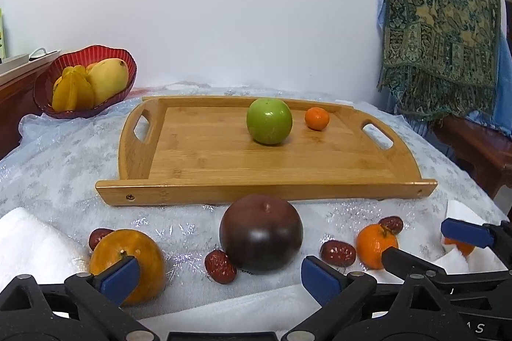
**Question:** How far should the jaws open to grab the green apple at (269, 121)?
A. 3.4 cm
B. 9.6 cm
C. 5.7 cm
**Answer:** C. 5.7 cm

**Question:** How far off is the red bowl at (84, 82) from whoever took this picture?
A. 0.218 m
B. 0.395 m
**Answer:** B. 0.395 m

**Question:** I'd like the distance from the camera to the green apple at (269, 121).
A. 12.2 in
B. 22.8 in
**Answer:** A. 12.2 in

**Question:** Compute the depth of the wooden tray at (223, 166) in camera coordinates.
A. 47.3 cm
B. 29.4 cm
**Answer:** B. 29.4 cm

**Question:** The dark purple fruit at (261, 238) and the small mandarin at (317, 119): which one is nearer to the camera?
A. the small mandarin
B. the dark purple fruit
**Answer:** B. the dark purple fruit

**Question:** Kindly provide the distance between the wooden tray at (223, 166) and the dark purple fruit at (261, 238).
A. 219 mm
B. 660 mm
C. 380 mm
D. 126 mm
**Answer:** D. 126 mm

